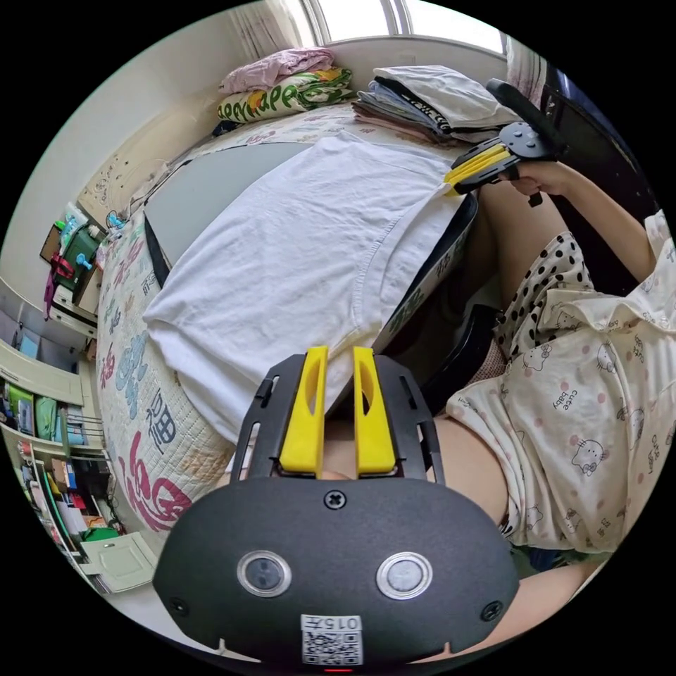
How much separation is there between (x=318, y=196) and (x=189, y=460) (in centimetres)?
71.4

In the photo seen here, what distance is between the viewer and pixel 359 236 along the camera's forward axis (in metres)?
0.362

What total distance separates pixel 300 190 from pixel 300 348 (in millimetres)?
452

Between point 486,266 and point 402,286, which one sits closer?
point 402,286

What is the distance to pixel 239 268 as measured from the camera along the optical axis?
0.393 m

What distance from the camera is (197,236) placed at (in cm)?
47.8

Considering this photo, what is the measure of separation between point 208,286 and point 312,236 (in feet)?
0.894

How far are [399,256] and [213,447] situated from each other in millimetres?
554

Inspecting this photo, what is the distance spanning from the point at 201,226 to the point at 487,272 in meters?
1.065

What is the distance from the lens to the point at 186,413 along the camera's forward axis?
0.337 metres

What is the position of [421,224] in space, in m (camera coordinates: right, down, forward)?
(0.170, -0.251, 0.349)

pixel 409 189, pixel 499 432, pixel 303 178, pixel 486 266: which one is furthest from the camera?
pixel 486 266

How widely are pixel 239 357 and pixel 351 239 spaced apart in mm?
309

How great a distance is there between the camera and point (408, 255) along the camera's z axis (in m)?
0.336

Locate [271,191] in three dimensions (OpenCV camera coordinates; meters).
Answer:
(-0.205, -0.459, 0.462)

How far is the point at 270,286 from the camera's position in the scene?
1.189 feet

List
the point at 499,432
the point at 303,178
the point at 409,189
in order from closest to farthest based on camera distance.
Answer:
1. the point at 499,432
2. the point at 409,189
3. the point at 303,178

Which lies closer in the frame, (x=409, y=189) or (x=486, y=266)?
(x=409, y=189)

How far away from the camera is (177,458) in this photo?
323 mm

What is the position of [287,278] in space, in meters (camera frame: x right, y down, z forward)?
(-0.101, -0.129, 0.361)

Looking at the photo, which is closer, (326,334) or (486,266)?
(326,334)

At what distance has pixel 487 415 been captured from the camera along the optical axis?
36.6 centimetres

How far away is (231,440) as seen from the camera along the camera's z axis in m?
0.319
